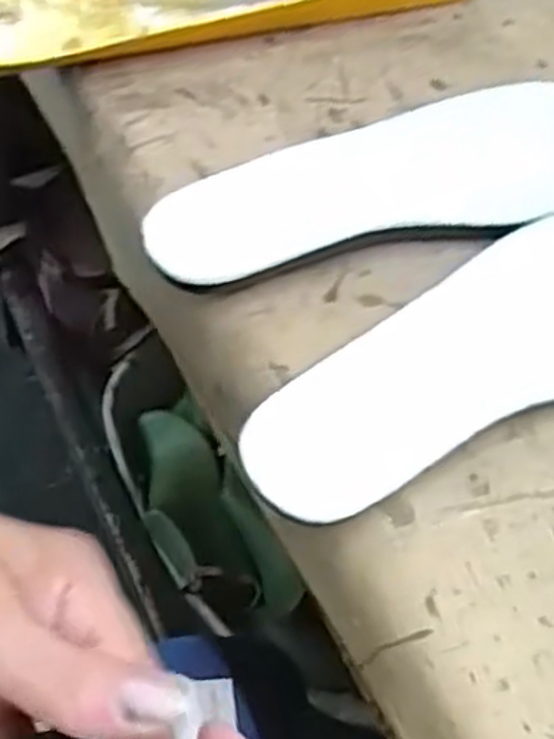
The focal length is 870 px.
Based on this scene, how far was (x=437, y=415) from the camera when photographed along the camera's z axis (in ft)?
1.190

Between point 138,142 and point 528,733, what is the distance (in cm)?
33.0

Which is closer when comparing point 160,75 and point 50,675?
point 50,675

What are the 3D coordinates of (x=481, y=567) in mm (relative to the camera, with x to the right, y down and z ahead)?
(81, 79, 347)

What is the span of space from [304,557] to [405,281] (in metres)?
0.141

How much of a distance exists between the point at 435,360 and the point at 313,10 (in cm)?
23.1

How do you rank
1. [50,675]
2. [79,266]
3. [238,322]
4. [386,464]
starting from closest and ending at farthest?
1. [50,675]
2. [386,464]
3. [238,322]
4. [79,266]

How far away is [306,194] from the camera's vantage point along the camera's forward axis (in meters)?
0.420

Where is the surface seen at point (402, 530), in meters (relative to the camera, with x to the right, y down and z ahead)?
(0.050, 0.065, 0.351)

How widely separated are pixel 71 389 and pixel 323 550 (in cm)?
68.6

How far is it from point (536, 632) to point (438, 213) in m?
0.193

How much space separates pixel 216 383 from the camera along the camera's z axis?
41.1 cm

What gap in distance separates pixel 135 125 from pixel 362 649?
0.286m

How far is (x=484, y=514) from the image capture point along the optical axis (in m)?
0.360

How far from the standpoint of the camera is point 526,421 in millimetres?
389

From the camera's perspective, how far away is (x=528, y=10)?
0.552 metres

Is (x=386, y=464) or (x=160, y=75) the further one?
(x=160, y=75)

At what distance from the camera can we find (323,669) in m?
0.856

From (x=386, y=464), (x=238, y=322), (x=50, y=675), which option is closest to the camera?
(x=50, y=675)

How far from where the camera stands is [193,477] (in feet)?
3.082

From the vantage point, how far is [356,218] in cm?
41.5

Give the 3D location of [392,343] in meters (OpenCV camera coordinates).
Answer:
(0.048, -0.010, 0.377)

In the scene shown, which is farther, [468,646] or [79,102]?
[79,102]
